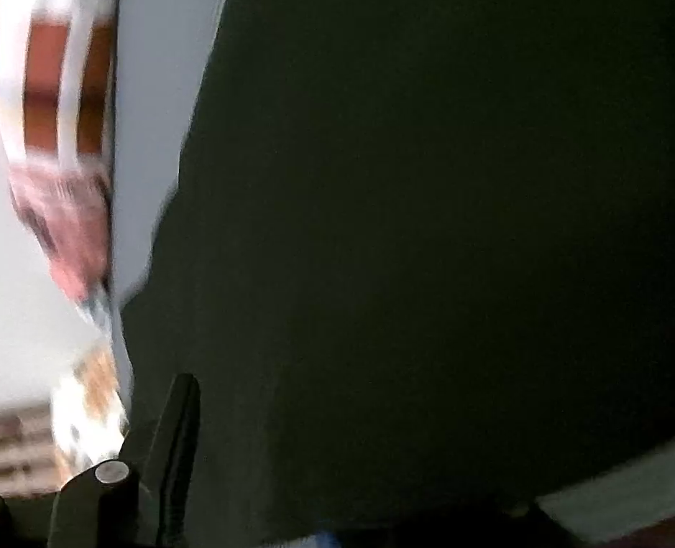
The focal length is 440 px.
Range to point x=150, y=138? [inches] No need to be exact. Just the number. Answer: 11
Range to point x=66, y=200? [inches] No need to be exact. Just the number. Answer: 19
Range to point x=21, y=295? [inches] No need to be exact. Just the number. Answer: 31
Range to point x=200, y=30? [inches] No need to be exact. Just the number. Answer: 7
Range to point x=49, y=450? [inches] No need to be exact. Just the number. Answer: 41
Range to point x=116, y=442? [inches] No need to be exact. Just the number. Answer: 32
